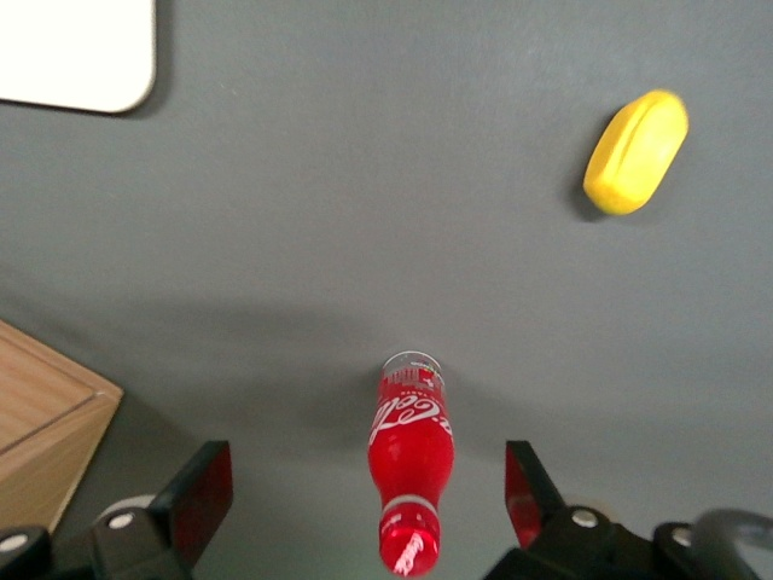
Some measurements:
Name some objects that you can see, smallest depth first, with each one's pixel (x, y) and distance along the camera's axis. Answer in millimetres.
red coca-cola bottle: [411, 451]; 262 mm
yellow block: [633, 155]; 297 mm
wooden box: [56, 412]; 331 mm
white rectangular board: [88, 54]; 331 mm

